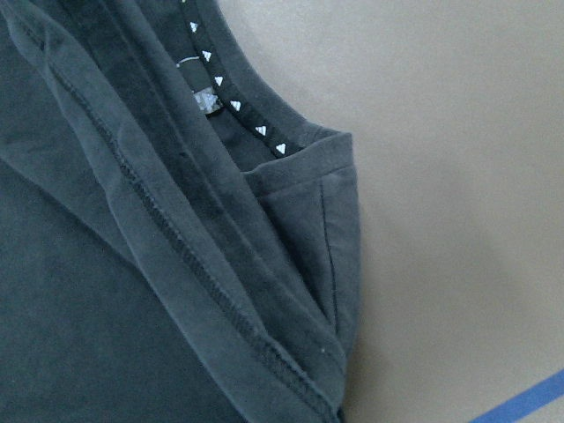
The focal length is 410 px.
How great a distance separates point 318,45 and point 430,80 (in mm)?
64

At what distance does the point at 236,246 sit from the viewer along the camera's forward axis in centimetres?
19.9

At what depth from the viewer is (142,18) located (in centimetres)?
23.2

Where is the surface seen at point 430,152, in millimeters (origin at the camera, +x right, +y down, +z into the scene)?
(77, -30, 213)

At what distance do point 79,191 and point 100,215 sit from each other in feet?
0.058

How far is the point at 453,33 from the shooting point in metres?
0.218

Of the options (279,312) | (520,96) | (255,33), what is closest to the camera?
(279,312)

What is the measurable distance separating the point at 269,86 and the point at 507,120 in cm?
12.6

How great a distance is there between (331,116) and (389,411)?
0.504 ft

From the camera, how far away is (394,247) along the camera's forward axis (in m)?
0.210

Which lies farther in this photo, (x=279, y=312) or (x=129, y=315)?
(x=129, y=315)

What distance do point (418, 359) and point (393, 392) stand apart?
0.068 feet

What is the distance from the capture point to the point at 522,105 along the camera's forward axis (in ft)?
0.689

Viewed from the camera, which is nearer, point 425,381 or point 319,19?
point 425,381

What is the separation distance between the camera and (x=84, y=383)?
0.216 m

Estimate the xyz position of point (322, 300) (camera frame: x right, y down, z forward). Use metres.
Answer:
(0.019, 0.043, 0.196)

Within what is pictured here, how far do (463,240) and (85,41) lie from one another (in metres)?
0.225

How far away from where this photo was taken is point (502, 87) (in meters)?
0.212

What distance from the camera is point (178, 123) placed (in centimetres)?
21.5

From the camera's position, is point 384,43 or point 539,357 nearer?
point 539,357

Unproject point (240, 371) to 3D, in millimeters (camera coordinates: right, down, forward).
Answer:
(-19, 69, 176)

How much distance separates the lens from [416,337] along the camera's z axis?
0.669 feet

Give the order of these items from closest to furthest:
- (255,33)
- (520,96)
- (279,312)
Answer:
(279,312) → (520,96) → (255,33)
